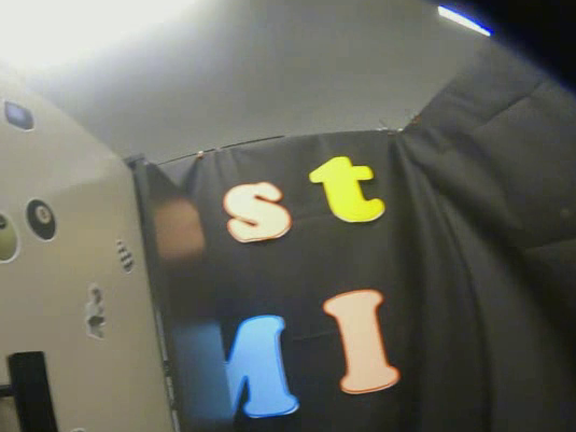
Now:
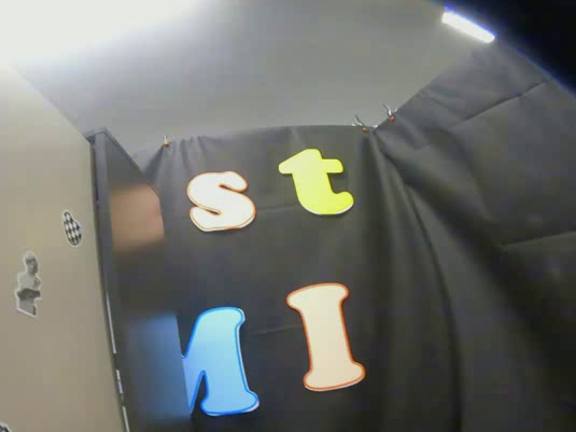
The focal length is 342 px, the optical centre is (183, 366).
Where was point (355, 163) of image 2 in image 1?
[384, 169]
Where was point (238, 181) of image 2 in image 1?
[272, 192]
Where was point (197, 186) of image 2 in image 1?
[233, 198]
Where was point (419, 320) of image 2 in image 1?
[449, 324]
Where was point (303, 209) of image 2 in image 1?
[335, 217]
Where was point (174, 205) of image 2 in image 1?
[213, 217]
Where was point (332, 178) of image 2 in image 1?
[362, 185]
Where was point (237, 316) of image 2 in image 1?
[276, 323]
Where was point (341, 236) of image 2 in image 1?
[374, 243]
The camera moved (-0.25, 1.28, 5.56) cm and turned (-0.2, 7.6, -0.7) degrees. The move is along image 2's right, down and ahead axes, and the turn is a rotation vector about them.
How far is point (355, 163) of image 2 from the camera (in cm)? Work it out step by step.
In image 1: (384, 169)
Lens distortion: too large to triangulate
Depth ≈ 73.9 cm
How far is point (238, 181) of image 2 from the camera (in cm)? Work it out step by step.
In image 1: (272, 192)
Lens distortion: too large to triangulate
Depth ≈ 82.8 cm
